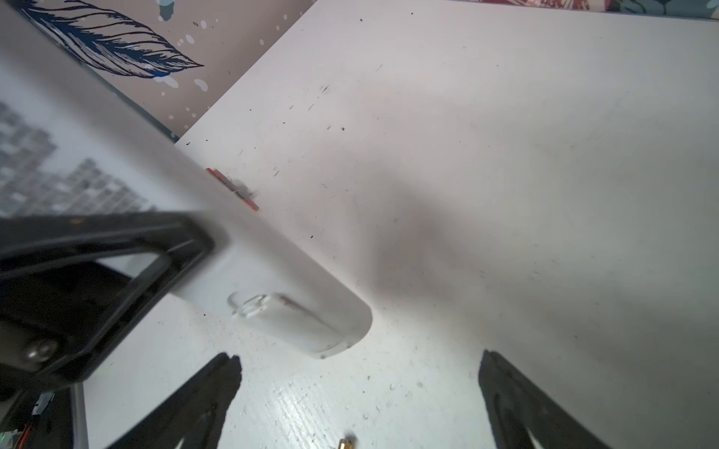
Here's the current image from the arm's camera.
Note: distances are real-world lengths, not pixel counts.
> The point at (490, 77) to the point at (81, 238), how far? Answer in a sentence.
Taking depth into account, the point at (490, 77) and the point at (81, 238) are 361 millimeters apart.
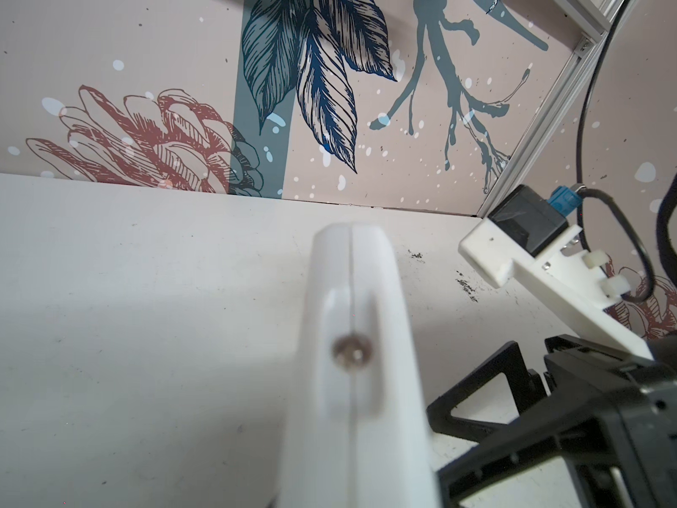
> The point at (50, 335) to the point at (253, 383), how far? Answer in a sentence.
Taking depth into account, the point at (50, 335) and the point at (253, 383) are 146 millimeters apart.
